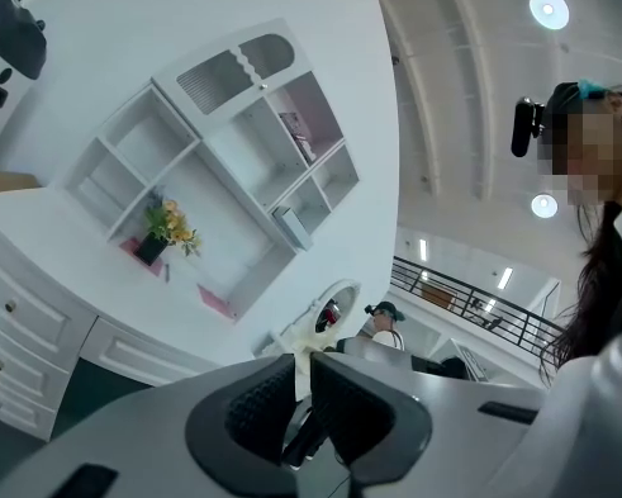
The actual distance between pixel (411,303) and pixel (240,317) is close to 4.32 meters.
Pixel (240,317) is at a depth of 0.96 meters.
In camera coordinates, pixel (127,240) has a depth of 0.65 meters.
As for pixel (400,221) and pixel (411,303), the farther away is pixel (400,221).
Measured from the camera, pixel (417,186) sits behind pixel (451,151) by 1.38 meters.
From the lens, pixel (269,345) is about 1.49 meters away.
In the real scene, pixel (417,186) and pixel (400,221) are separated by 1.25 meters, point to point.
